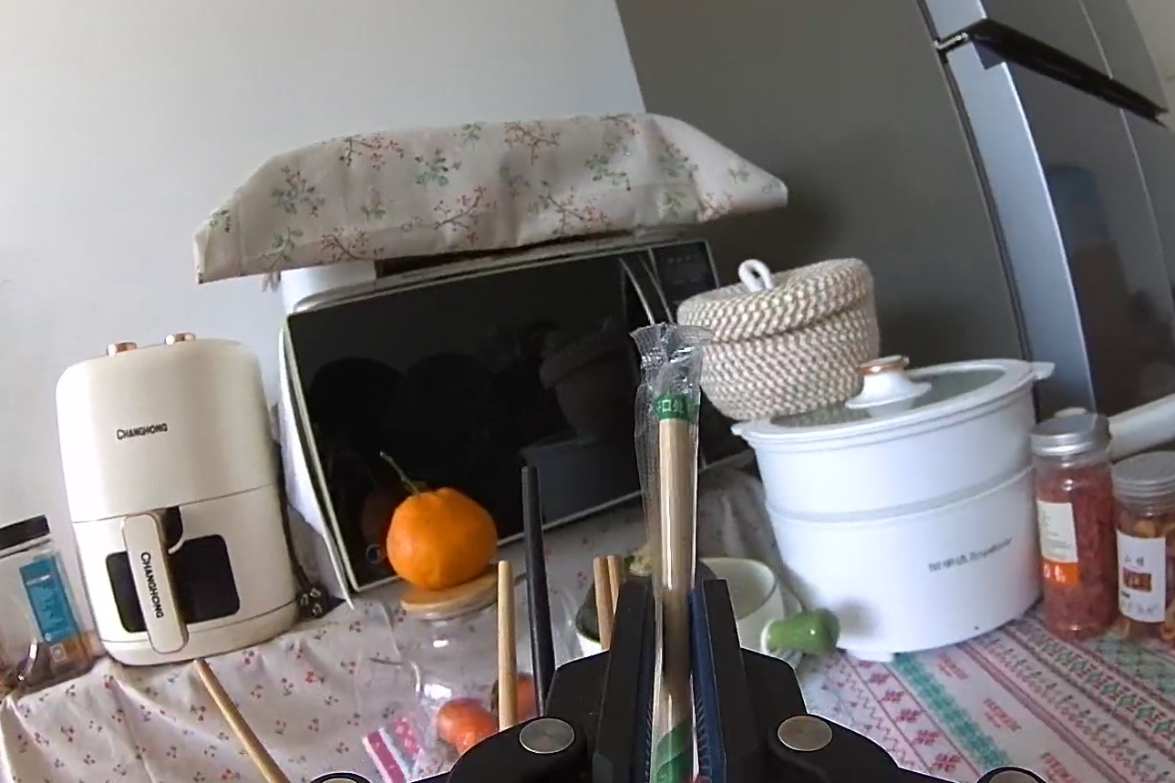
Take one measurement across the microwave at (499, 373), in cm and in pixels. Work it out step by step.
Physical span ≈ 26.4 cm
Edge pixels: (459, 258), (553, 524)
Apparent span = sqrt((553 - 459)^2 + (524 - 258)^2) = 282 px
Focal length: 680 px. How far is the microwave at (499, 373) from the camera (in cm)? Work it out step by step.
Distance from the camera = focal length * physical span / apparent span = 680 * 26.4 / 282 = 63.7 cm
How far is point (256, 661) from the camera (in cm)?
50.3
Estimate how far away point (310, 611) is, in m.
0.58
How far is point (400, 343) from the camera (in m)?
0.55
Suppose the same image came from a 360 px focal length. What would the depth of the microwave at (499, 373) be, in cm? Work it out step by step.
Distance from the camera = focal length * physical span / apparent span = 360 * 26.4 / 282 = 33.7 cm
